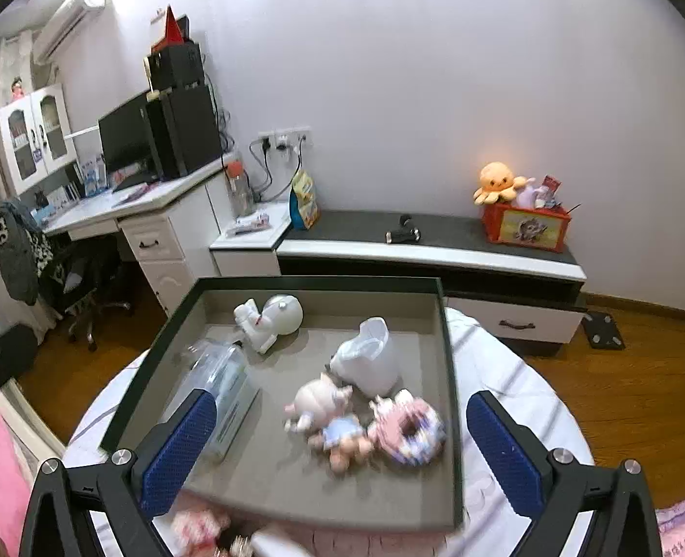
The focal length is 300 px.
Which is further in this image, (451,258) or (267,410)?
(451,258)

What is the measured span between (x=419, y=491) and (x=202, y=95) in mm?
1416

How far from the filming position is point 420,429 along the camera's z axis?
20.3 centimetres

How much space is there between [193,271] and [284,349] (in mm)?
940

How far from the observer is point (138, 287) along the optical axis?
5.814 feet

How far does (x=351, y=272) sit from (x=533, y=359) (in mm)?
852

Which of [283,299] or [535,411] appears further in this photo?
[283,299]

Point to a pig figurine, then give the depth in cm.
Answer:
(318,401), 21.4 cm

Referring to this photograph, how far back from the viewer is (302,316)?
316 millimetres

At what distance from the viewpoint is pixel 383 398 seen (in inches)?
9.86

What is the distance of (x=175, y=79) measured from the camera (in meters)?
0.851

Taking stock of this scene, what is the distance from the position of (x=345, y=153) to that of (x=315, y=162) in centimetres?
14.3

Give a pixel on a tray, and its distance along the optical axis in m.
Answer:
[446, 365], 0.228 m

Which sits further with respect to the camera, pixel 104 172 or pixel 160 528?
pixel 104 172

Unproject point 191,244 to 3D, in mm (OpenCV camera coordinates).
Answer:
(-583, -142, 1059)

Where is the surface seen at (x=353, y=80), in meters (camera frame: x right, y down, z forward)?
(0.046, -0.790, 1.005)

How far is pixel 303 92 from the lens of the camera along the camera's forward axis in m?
1.072

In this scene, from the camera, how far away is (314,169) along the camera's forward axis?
4.175 feet

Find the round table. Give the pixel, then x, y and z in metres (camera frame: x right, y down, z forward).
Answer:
[514, 364], at (0.178, 0.084, 0.263)

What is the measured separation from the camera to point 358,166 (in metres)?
1.226
